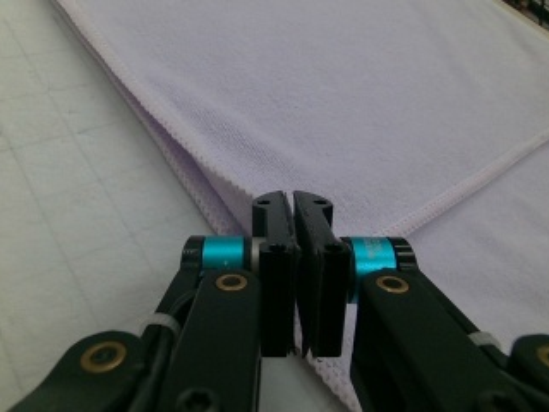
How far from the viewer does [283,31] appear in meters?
0.22

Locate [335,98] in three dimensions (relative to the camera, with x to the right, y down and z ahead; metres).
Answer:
(0.032, -0.056, 0.197)

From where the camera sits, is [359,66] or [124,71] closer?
[124,71]

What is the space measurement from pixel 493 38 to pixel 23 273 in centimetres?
37.5

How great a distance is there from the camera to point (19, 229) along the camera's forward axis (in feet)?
0.34

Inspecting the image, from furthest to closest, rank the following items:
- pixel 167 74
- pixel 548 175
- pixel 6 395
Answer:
pixel 548 175, pixel 167 74, pixel 6 395

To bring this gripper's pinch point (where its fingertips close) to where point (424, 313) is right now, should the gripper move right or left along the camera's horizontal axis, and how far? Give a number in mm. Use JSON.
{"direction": "right", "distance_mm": 22}

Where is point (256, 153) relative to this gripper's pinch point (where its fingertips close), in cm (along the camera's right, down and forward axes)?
(-1.0, -2.8, 3.5)

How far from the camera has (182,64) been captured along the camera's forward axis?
0.17 m

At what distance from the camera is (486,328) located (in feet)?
0.41

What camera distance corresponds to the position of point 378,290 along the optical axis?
7.0 cm

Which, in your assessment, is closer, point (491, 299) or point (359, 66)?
point (491, 299)

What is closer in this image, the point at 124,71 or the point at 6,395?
the point at 6,395

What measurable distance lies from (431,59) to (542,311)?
179 millimetres

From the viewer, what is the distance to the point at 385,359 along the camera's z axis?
64 mm

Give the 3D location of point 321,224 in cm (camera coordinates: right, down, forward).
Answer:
(1.1, 0.4, 8.8)

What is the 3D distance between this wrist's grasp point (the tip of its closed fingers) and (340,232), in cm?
2.8

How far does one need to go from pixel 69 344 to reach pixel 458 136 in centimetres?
21.0

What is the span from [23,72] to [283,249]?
131 millimetres

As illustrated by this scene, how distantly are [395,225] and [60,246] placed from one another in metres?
0.12

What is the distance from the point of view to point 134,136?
0.14 meters

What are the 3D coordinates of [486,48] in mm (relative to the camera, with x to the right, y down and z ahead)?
(168, -125, 305)

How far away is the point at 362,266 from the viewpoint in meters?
0.08

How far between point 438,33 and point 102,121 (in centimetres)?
26.5

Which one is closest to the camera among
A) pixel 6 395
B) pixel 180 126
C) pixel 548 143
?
pixel 6 395

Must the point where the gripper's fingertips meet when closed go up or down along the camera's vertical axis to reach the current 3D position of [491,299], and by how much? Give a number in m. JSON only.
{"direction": "down", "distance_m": 0.029}

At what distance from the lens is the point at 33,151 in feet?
0.39
